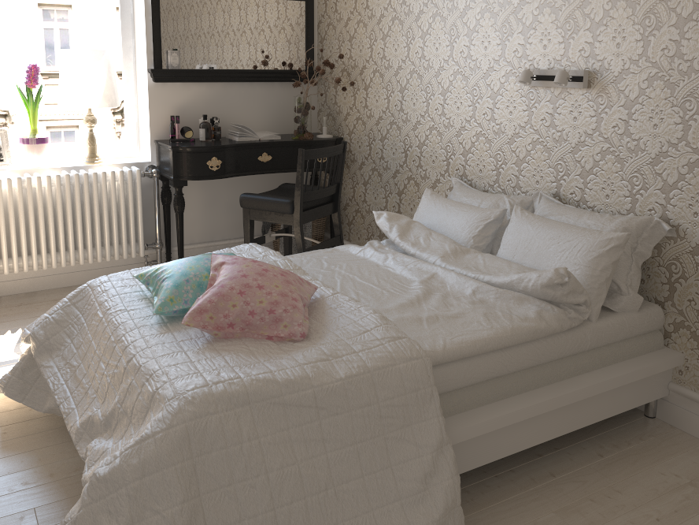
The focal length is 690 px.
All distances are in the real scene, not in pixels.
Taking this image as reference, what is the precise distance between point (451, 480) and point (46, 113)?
3285 millimetres

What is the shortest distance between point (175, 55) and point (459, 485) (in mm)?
3069

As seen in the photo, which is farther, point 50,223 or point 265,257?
point 50,223

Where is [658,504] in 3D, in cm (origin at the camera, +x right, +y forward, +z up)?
(92, 214, -71)

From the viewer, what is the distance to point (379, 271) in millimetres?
2747

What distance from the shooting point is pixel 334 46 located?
4309 mm

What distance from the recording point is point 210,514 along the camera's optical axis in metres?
1.62

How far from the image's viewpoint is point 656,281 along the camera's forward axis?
255cm

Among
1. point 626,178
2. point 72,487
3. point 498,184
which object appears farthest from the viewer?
point 498,184

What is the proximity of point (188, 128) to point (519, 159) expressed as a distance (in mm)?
2027

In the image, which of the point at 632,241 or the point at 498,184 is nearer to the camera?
the point at 632,241

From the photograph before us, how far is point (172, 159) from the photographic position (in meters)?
3.86

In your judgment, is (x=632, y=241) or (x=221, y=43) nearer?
(x=632, y=241)

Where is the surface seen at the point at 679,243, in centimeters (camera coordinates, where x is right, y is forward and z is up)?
(117, 244, 7)

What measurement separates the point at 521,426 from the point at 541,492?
21cm

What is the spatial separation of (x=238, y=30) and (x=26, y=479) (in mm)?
2875

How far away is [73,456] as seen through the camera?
93.8 inches

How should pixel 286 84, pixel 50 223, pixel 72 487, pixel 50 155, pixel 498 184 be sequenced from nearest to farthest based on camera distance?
pixel 72 487 < pixel 498 184 < pixel 50 223 < pixel 50 155 < pixel 286 84

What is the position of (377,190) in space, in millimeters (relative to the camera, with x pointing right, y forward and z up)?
(166, 4107, 429)

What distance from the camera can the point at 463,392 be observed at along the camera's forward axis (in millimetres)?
2094

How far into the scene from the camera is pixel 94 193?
3.87 metres

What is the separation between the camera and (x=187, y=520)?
1570mm

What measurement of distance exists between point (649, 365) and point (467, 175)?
4.33ft
